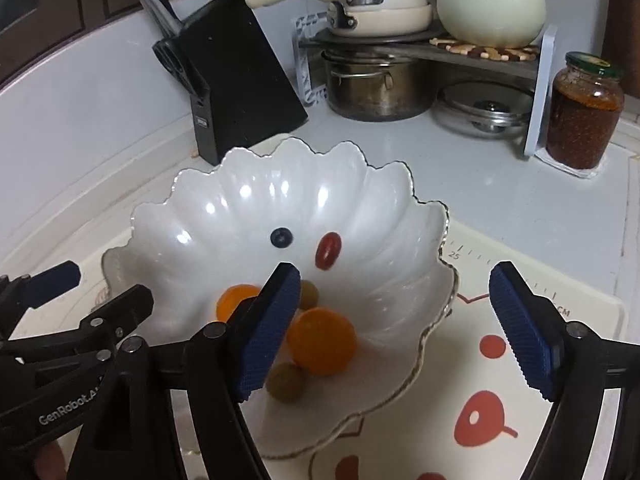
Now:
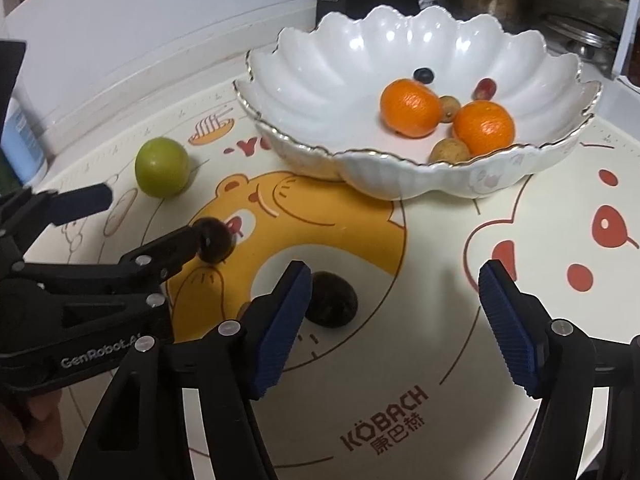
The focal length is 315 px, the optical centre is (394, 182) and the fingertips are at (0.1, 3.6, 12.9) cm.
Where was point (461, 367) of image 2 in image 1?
out of view
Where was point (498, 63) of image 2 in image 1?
[361, 211]
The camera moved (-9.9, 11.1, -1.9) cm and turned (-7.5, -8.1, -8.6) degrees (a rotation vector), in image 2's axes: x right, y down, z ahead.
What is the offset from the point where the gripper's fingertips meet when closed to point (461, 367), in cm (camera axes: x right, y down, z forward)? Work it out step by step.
Same point in image 1: out of view, so can't triangulate
Estimated depth ~ 13.0 cm
Right of the camera ~ 3.2 cm
Down from the camera ~ 8.9 cm
Offset = (right, down, depth) - fingertips = (3.2, 8.9, 13.0) - (0.1, 3.6, 12.9) = (3.1, 5.3, 0.1) cm
Would closing now pinch that exact spot? no
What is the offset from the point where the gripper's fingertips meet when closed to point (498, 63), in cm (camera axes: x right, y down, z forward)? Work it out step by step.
Same point in image 1: (361, 211)
Lens distortion: too large to triangulate
Estimated depth ~ 30.7 cm
Right of the camera ~ 11.2 cm
Down from the camera ~ -12.7 cm
Offset = (right, down, depth) - fingertips = (11.2, -12.7, 30.7) - (0.1, 3.6, 12.9) = (11.1, -16.3, 17.8) cm
Would closing now pinch that exact spot? no
